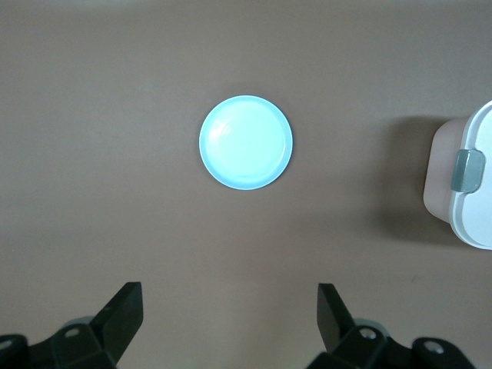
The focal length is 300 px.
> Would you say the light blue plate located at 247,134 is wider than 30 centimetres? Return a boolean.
false
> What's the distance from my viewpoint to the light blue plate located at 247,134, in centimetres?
60 centimetres
